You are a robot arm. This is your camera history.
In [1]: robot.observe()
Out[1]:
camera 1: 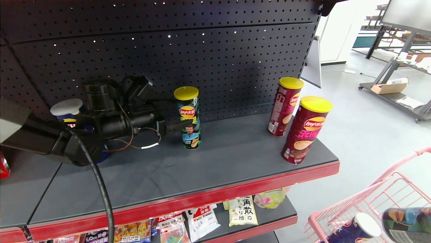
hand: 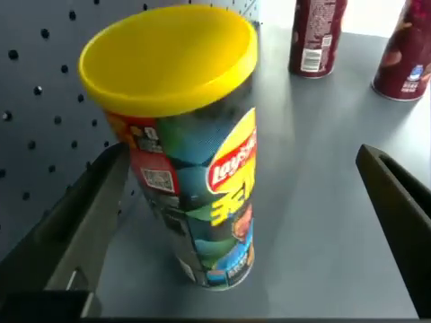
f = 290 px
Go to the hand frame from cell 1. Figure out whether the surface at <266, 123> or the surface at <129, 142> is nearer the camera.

Checking the surface at <129, 142> against the surface at <266, 123>, the one with less depth is the surface at <129, 142>.

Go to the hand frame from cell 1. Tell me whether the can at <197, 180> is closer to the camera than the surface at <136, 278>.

yes

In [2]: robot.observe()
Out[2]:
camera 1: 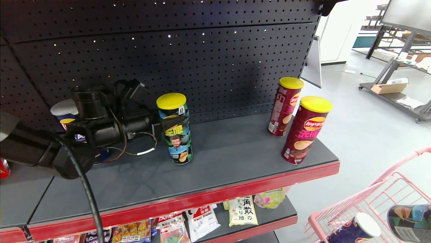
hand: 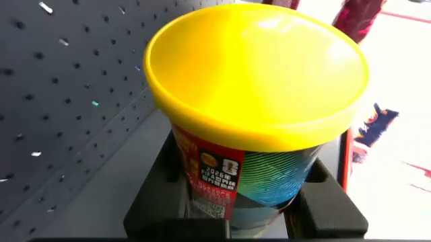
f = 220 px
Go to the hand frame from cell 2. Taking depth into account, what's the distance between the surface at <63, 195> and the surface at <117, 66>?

The 3D distance between the surface at <63, 195> and the surface at <117, 66> comes to 6.2 inches.

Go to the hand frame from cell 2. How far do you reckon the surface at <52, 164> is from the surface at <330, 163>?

Going straight from the surface at <52, 164> to the surface at <330, 163> covers 13.3 inches.

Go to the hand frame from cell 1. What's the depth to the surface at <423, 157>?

From the lens, the surface at <423, 157> is about 12.4 inches away.

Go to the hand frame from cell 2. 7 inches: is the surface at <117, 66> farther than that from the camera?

yes

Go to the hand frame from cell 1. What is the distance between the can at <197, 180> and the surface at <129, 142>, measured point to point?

The straight-line distance between the can at <197, 180> and the surface at <129, 142> is 1.3 inches.

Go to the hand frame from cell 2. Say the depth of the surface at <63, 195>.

The surface at <63, 195> sits 9.6 inches from the camera.

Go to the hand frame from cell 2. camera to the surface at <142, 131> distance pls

The camera's distance to the surface at <142, 131> comes out to 12.8 inches.

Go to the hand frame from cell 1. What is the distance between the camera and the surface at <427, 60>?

In camera coordinates, the surface at <427, 60> has a depth of 13.1 inches.

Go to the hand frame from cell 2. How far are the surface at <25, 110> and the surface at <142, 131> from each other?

As the crow flies, the surface at <25, 110> to the surface at <142, 131> is 6.1 inches.

